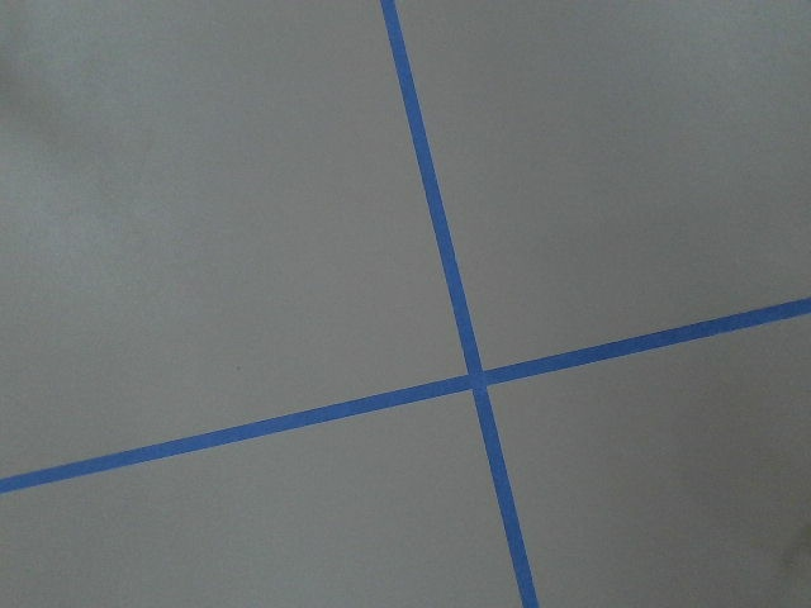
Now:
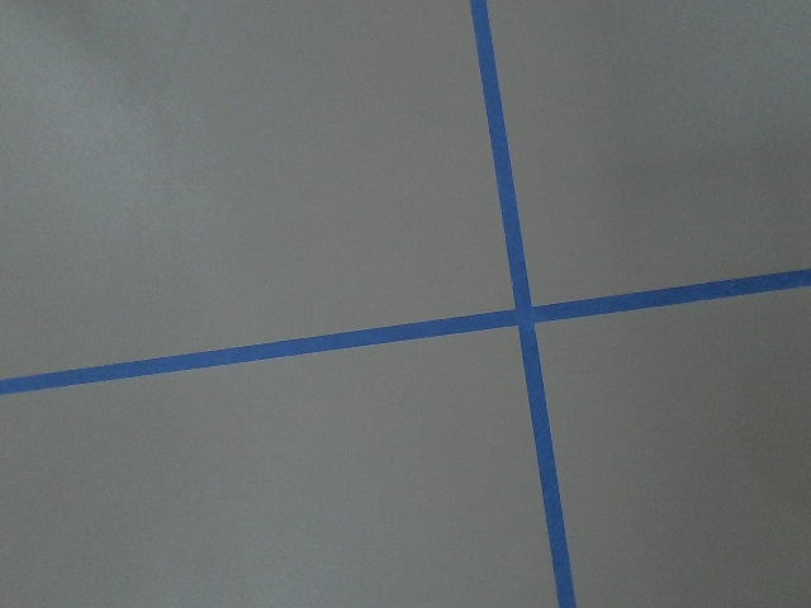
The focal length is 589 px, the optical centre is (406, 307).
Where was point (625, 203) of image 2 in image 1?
[556, 271]
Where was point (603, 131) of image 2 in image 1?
[531, 208]
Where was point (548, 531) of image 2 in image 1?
[516, 578]
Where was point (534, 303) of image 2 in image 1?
[484, 368]
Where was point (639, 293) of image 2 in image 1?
[576, 351]
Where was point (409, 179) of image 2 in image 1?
[363, 264]
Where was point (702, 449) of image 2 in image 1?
[648, 488]
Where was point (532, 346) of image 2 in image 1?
[486, 407]
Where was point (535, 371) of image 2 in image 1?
[491, 430]
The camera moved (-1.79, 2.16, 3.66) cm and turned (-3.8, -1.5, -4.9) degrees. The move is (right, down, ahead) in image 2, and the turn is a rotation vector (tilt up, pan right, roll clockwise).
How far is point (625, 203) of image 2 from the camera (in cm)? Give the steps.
In image 1: (556, 271)
Lens distortion: small
With the camera's turn undone = (556, 271) rotated by (3.8, 1.5, 4.9) degrees = (578, 245)
Disparity in x = 578 − 625 = -47 px
Pixels from centre = 578 − 406 = 172 px
Depth = (focal length × move right − pixels from centre × move ahead) / disparity = (589 × (-1.79) − 172 × 3.66) / (-47) = (-1054.31 − 629.52) / (-47) = -1683.83 / (-47) = 35.8 cm
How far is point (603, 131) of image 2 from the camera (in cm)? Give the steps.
In image 1: (531, 208)
Lens distortion: small
With the camera's turn undone = (531, 208) rotated by (3.8, 1.5, 4.9) degrees = (559, 179)
Disparity in y = 179 − 131 = 48 px
Pixels from centre = 179 − 307 = -128 px
Depth = (focal length × move down − pixels from centre × move ahead) / disparity = (589 × 2.16 − (-128) × 3.66) / 48 = (1272.24 − (-468.48)) / 48 = 1740.72 / 48 = 36.3 cm
